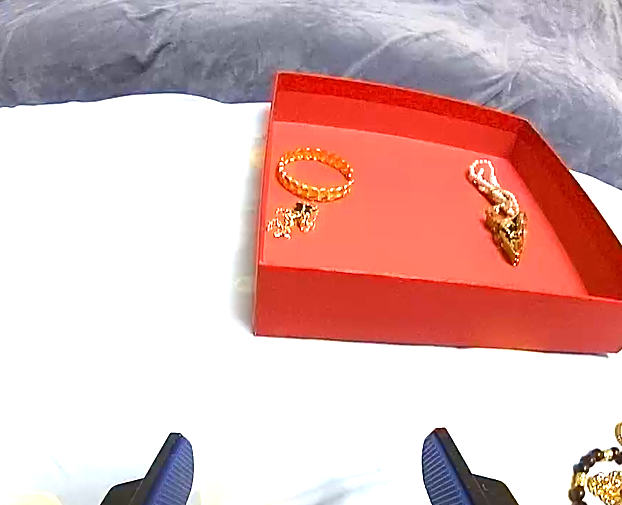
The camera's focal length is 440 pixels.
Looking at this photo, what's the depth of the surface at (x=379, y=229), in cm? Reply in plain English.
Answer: Depth: 29.6 centimetres.
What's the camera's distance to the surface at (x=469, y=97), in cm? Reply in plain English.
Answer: Its depth is about 80.8 centimetres.
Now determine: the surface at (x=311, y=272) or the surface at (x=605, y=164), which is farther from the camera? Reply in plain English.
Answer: The surface at (x=605, y=164) sits farther back.
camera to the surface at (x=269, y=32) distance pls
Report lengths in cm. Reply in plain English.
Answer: The depth is 74.8 centimetres.
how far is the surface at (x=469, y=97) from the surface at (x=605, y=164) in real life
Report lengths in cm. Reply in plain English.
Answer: 38.1 centimetres or so.
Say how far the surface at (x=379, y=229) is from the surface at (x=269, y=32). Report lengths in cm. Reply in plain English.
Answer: It comes to 60.9 centimetres.
